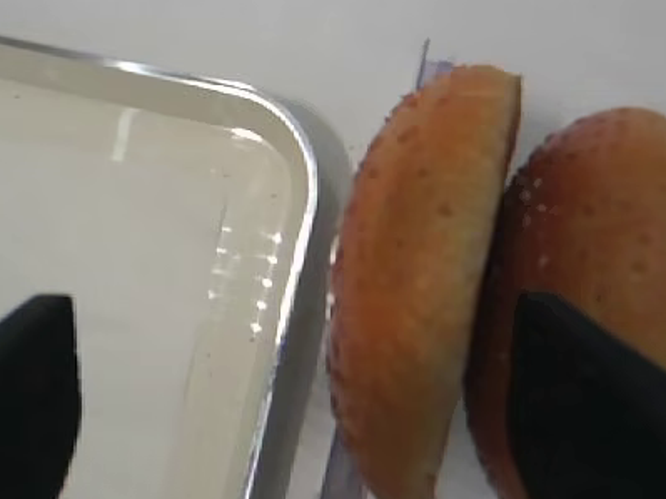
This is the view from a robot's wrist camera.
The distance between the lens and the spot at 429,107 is 15.0 cm.
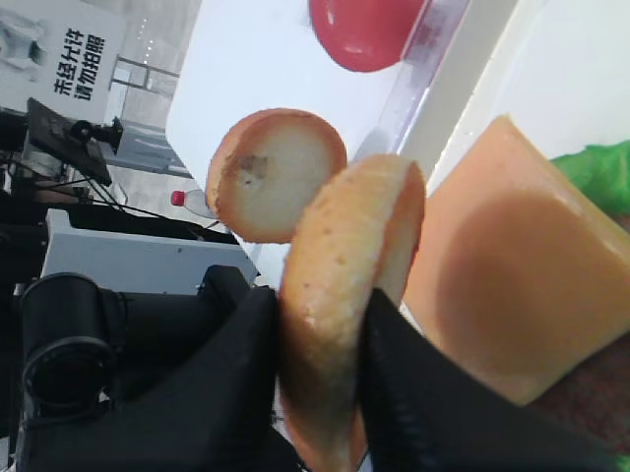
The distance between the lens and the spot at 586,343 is 15.1 cm.
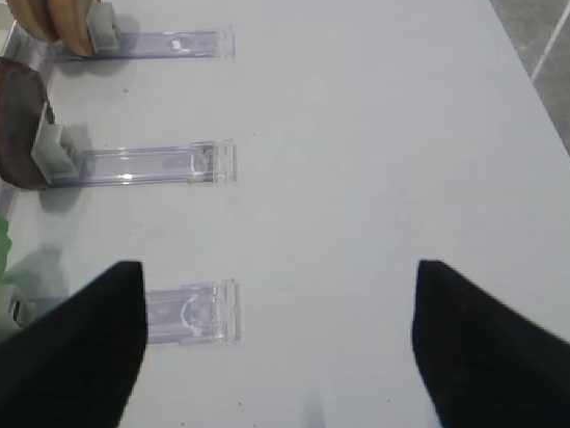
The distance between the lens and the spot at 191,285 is 34.6 cm.
